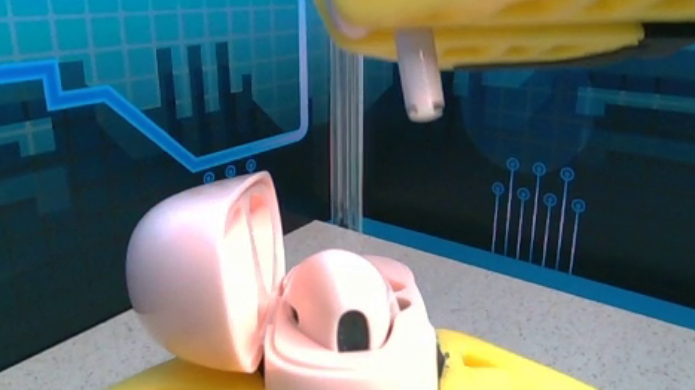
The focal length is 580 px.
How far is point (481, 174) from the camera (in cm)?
81.9
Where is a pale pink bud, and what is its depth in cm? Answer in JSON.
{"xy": [343, 308], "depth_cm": 6.2}
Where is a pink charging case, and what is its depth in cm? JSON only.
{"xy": [350, 389], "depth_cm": 5.8}
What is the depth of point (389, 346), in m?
0.06
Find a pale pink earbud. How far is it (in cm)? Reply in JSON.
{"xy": [420, 79], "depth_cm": 9.0}
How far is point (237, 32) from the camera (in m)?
0.75
